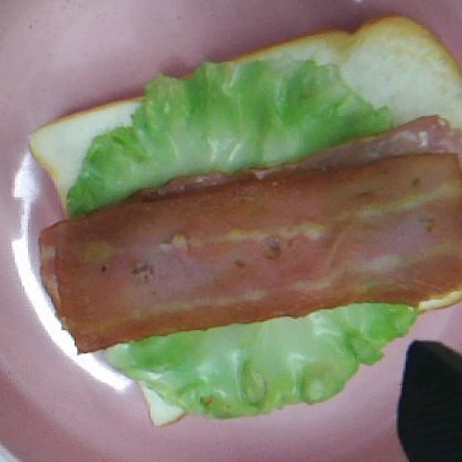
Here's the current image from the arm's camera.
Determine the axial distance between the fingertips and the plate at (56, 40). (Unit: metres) Roughly 0.11 metres ahead of the tips.
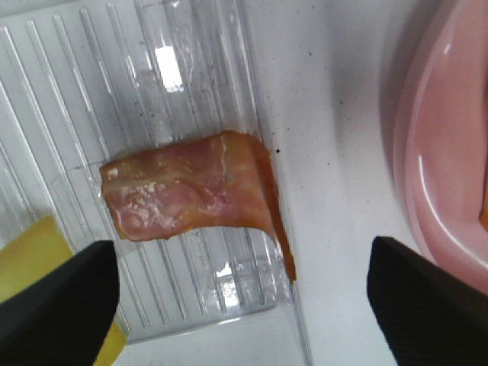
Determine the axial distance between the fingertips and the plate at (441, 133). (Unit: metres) Roughly 0.07 metres ahead of the tips.
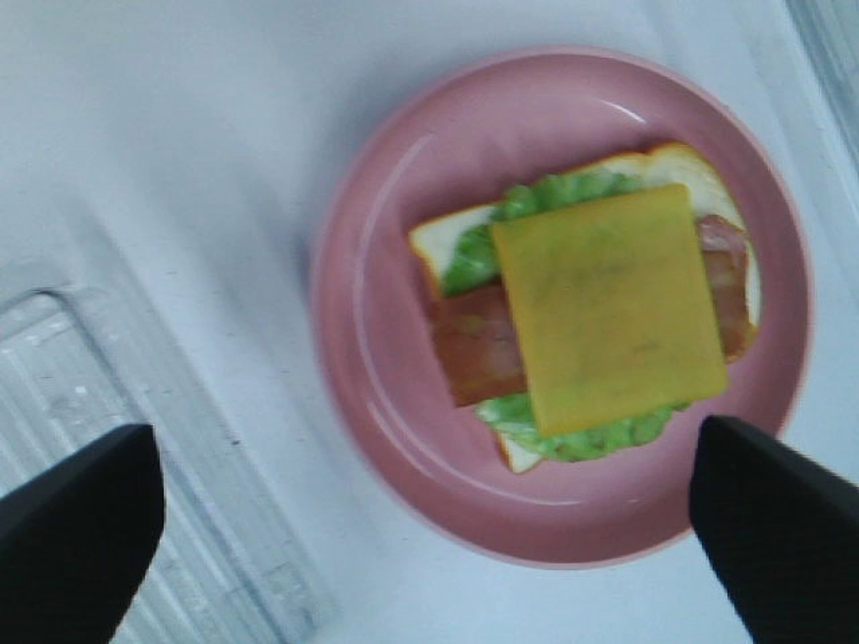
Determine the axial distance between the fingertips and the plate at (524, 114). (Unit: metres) Roughly 0.18 metres ahead of the tips.
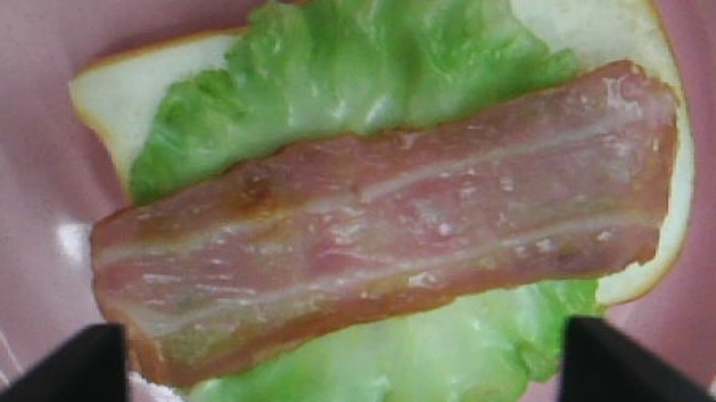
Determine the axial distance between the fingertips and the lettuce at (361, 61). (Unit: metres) Roughly 0.06 metres ahead of the tips.
